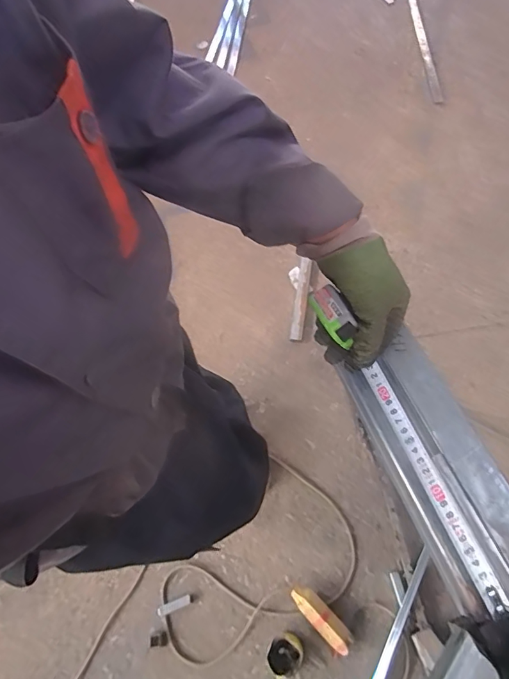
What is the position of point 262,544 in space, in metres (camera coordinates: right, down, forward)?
(0.031, 0.548, 1.265)

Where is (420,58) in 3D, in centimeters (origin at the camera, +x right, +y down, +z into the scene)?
(87.6, -148.2, 212.3)

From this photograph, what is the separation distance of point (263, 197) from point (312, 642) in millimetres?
1148

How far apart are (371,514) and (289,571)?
0.260 meters

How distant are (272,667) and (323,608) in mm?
165

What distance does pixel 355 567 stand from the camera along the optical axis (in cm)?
119.5

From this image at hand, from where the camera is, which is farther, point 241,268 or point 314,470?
point 241,268

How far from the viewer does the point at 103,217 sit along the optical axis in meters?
0.277

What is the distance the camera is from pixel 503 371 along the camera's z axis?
4.493 ft

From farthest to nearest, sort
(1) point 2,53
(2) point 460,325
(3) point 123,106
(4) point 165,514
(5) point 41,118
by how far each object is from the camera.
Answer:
(2) point 460,325
(4) point 165,514
(3) point 123,106
(1) point 2,53
(5) point 41,118

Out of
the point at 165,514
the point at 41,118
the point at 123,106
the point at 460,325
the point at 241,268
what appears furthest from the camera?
the point at 241,268

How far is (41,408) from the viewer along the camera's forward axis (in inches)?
10.08

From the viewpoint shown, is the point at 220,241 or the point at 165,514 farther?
the point at 220,241

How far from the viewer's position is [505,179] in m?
1.700

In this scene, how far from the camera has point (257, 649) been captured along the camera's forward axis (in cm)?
116.4

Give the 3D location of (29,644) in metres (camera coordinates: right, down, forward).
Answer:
(-0.564, 0.767, 1.279)

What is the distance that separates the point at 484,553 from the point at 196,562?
1.050 metres

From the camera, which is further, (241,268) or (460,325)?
(241,268)

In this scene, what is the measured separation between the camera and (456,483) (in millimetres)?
395

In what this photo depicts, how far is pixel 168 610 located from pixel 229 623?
16.4 cm

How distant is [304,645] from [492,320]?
1104 mm

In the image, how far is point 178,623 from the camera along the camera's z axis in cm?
122.4

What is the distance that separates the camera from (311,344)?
1.472 meters
